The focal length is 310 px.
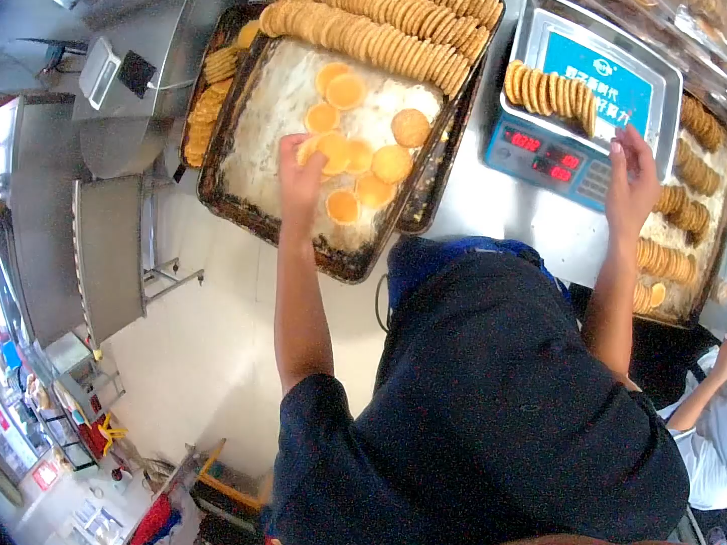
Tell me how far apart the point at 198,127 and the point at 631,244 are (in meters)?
0.811

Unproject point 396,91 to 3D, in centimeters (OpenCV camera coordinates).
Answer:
(5.1, -31.4, 47.3)

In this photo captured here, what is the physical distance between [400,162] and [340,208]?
134 millimetres

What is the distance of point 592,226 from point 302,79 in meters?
0.693

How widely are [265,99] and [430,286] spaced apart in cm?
47.2

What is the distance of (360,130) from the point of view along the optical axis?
50.9 cm

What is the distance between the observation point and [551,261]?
0.595 meters

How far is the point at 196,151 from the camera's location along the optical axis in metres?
0.585

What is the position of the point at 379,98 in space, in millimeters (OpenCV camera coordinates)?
(22, -303, 484)

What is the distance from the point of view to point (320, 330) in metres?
0.479

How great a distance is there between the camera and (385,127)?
498 mm

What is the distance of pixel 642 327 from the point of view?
522 mm

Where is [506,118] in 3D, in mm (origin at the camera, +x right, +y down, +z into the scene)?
(242, -267, 448)

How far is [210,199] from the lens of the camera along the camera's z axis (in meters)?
0.592

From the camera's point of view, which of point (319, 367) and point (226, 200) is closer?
point (319, 367)

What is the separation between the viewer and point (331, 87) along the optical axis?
1.586 ft

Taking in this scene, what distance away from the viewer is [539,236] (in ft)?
1.916

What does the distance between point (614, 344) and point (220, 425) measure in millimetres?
2963

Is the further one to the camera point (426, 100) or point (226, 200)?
point (226, 200)

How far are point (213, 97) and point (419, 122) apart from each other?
1.429 ft
